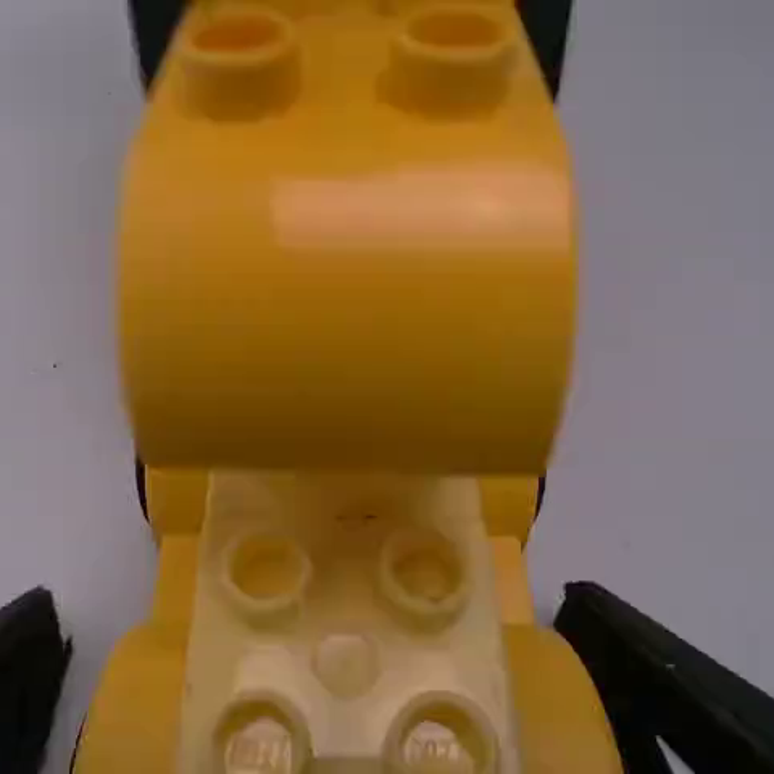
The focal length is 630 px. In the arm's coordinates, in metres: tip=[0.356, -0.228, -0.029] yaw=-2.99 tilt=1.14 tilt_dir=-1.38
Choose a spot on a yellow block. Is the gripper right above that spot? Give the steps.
Yellow block: at (345, 337)
Going straight down, the gripper lands at: (312, 621)
Gap right in the image: about 0.007 m
Gap up in the image: about 0.000 m
Image right, in the arm's axes = (cos(yaw), sin(yaw)) = (cos(-2.99), sin(-2.99)) = (-0.989, -0.151)
Image up, in the arm's axes = (-sin(yaw), cos(yaw)) = (0.151, -0.989)
Move = gap right * image right + gap up * image up = 0.007 * (-0.989, -0.151) + 0.000 * (0.151, -0.989) = (-0.007, -0.001) m
Goal = tip + move = (0.356, -0.228) + (-0.007, -0.001) = (0.349, -0.229) m
Length of the move = sqrt((-0.007)^2 + (-0.001)^2) = 0.007 m
Lined up (within 0.02 m)? 0.007 < 0.02, so yes
